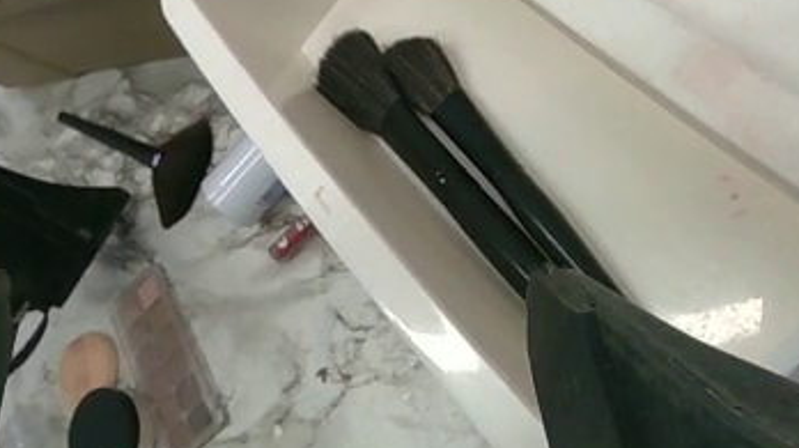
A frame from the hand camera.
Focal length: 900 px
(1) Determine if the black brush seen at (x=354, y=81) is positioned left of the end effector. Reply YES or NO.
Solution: NO
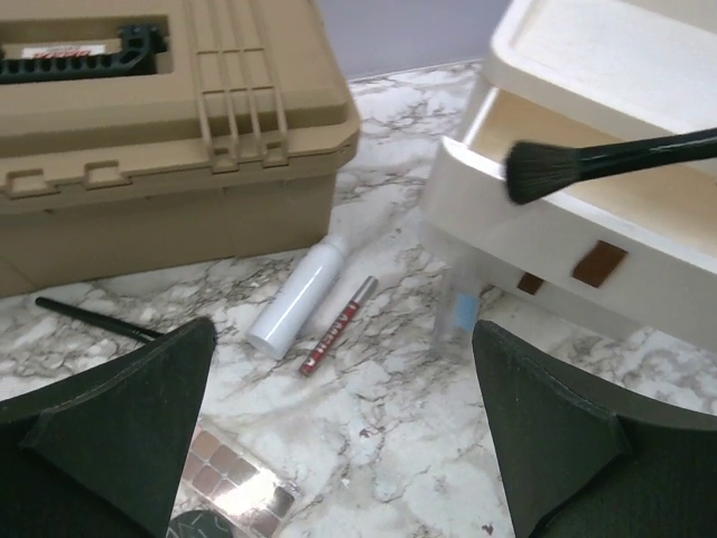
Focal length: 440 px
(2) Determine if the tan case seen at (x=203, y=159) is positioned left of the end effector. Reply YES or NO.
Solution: YES
